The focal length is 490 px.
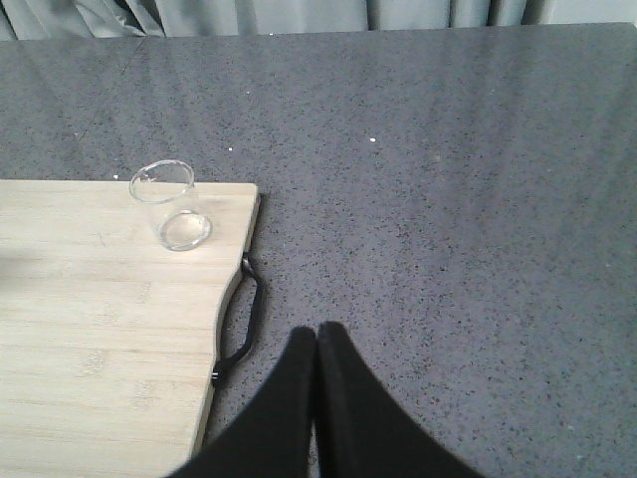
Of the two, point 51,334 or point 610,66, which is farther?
point 610,66

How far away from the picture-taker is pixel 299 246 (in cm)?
42.4

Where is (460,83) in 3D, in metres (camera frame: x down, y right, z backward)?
(-0.172, 0.164, -0.580)

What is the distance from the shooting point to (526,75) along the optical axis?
0.583m

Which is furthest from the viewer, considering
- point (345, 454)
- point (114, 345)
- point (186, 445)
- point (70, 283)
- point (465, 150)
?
point (465, 150)

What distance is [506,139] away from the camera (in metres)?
0.504

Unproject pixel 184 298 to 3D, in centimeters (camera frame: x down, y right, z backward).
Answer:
(5.3, -10.5, -37.4)

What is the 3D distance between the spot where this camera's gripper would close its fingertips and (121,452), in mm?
242

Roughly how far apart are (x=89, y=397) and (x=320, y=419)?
28.1 cm

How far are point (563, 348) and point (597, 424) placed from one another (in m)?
0.054

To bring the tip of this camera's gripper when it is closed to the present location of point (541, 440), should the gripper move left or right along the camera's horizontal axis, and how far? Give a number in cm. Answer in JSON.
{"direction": "right", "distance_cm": 13.5}

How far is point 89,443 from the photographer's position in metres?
0.304

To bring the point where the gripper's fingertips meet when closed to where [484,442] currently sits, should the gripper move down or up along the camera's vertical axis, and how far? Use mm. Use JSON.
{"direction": "down", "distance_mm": 101}

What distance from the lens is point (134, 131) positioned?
0.555 m

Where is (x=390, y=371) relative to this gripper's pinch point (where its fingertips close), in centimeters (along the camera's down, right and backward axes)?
(6.8, 4.7, -22.4)

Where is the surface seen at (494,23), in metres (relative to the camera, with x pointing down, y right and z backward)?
(-0.282, 0.237, -0.676)

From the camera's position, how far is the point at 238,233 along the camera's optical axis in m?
0.414

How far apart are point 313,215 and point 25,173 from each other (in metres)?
0.313

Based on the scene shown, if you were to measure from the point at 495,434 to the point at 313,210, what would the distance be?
0.775 ft

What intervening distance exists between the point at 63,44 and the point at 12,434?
0.593m

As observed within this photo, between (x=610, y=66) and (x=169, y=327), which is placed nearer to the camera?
(x=169, y=327)

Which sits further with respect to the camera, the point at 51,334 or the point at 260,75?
the point at 260,75

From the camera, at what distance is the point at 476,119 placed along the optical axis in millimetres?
531

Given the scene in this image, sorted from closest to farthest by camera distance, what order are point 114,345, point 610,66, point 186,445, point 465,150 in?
point 186,445, point 114,345, point 465,150, point 610,66

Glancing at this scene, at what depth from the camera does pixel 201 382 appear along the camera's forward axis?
0.325 m

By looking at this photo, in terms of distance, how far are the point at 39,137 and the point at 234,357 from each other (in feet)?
1.272

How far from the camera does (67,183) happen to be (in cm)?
47.5
